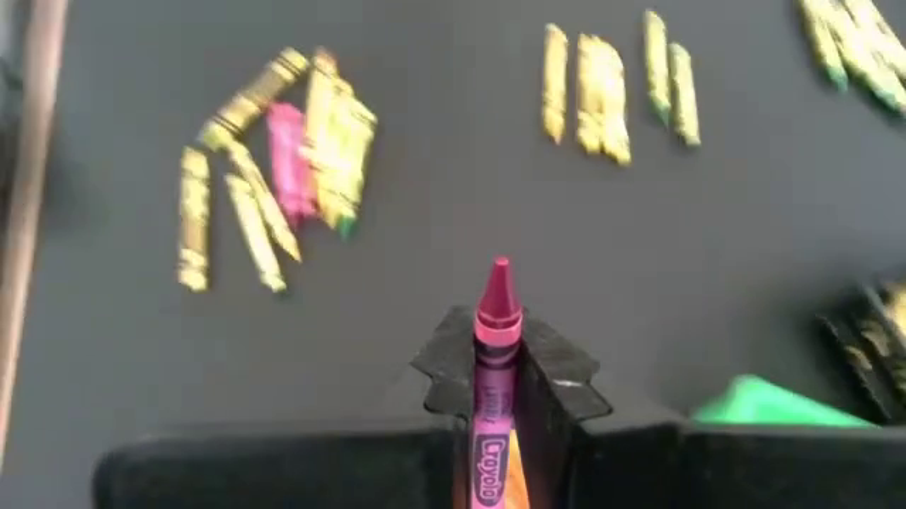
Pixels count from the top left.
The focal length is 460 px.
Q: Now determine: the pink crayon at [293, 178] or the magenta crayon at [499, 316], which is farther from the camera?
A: Probably the pink crayon.
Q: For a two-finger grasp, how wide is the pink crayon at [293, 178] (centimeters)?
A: I'd put it at 2.4 cm.
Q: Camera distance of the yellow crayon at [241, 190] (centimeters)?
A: It's roughly 29.7 cm from the lens.
